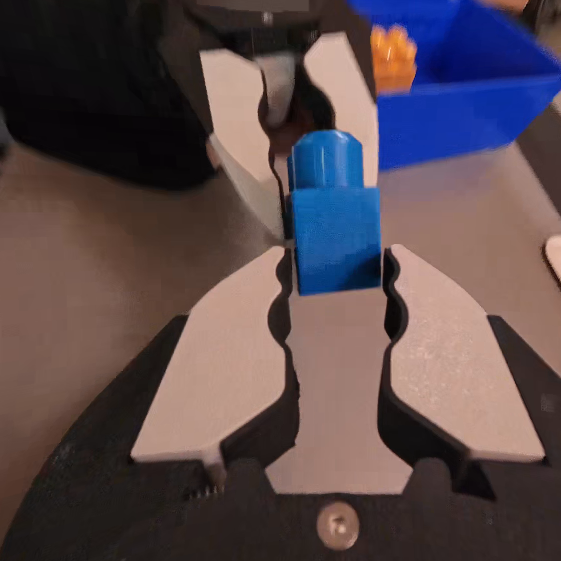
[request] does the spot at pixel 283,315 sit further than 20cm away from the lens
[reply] nope
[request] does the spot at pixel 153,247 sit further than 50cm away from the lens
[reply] nope
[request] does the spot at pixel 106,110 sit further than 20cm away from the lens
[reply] yep
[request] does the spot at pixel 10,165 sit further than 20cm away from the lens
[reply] yep
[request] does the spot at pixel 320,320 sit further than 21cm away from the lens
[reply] yep
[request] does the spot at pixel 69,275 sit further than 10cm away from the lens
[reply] yep
